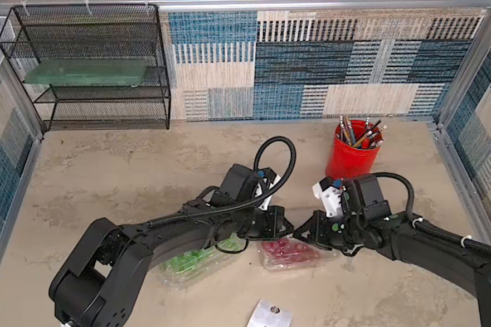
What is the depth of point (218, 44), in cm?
108.0
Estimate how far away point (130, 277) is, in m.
0.503
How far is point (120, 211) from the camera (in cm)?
104.5
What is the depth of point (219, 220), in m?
0.700
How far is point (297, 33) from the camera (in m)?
1.061
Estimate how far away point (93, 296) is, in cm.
51.1
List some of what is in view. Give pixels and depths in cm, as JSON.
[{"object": "pencils in red cup", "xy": [372, 137], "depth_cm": 98.5}, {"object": "black wire mesh shelf", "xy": [106, 68], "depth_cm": 99.9}, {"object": "green mat on shelf", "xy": [53, 72], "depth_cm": 99.3}]
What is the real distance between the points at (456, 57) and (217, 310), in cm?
89.3
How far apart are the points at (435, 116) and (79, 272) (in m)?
1.128
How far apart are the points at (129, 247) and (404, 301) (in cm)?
64.1
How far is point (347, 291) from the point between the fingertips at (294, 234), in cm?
16.7
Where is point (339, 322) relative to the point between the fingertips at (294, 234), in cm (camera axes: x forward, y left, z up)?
-4.2, -8.6, -17.5
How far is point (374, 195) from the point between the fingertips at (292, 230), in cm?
21.7
